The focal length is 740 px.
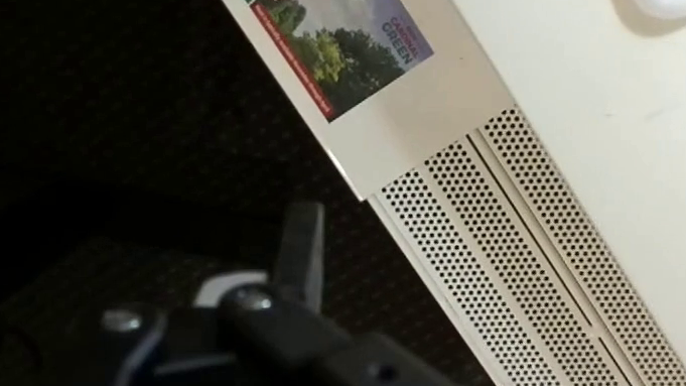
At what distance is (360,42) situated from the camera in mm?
430

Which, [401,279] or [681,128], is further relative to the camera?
[401,279]

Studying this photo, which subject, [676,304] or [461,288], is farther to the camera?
[461,288]

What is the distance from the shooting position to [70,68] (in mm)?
1113

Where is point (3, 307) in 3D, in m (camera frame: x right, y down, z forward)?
(-0.535, 0.180, 1.227)

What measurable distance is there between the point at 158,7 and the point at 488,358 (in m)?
0.781

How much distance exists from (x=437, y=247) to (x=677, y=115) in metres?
0.224

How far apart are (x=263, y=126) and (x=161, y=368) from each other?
1008mm

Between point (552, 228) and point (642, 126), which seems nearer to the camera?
point (642, 126)

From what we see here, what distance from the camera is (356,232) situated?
113.6 cm

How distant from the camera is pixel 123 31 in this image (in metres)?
1.085

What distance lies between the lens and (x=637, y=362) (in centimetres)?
47.6

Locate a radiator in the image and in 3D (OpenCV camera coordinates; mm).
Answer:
[495, 259], at (96, 42, 464)

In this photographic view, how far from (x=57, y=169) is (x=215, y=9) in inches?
13.95

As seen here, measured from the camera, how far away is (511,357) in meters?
0.481

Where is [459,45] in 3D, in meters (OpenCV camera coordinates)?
(0.069, -0.086, 0.426)

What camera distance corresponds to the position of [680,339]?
0.285 metres

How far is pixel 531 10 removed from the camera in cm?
25.2
